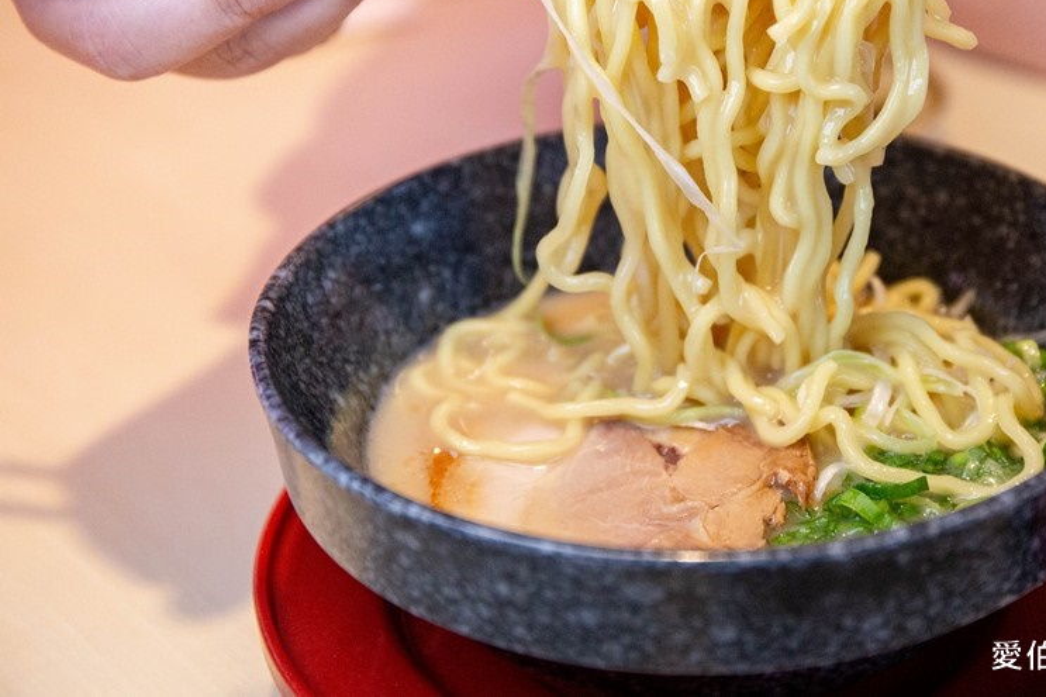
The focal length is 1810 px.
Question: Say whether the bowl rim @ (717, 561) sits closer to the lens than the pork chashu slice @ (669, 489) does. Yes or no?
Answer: Yes.

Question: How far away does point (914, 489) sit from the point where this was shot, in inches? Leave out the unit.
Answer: 13.7

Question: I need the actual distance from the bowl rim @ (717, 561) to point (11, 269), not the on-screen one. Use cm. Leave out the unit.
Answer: 26.6

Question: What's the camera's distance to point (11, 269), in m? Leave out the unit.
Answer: 0.471

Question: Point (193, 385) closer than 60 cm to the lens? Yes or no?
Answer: Yes.

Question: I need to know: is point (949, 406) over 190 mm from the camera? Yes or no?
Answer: Yes.

